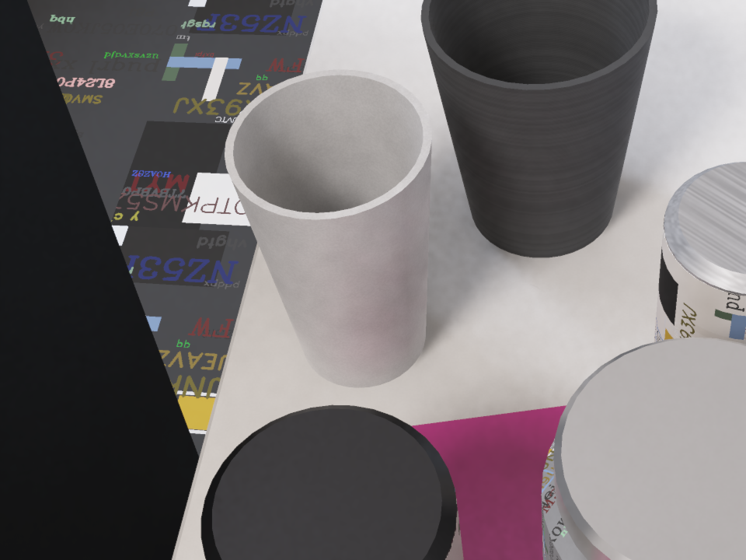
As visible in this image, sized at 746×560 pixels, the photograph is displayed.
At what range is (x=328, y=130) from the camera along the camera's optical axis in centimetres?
53.0

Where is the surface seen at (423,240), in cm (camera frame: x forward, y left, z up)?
(51.5, -1.9, 1.4)

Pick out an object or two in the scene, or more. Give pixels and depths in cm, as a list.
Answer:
- cup (350, 254): 48.7 cm

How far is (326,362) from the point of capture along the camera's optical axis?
553 mm

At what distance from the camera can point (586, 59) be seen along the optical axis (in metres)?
0.59

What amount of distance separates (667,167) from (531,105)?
13.2 cm

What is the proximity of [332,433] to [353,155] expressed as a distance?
15.3 cm

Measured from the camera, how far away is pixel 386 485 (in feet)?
1.32

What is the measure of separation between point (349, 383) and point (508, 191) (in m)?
0.10

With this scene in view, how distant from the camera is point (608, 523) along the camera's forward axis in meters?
0.35

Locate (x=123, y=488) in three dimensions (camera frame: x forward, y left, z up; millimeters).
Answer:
(1011, 178, -149)

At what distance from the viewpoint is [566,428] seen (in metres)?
0.37

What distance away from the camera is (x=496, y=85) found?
506 millimetres

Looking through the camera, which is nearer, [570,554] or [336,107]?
[570,554]

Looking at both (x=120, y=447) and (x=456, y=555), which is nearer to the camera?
(x=456, y=555)

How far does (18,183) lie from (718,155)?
40.2 centimetres

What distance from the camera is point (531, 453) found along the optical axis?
533 millimetres

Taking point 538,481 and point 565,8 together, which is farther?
point 565,8
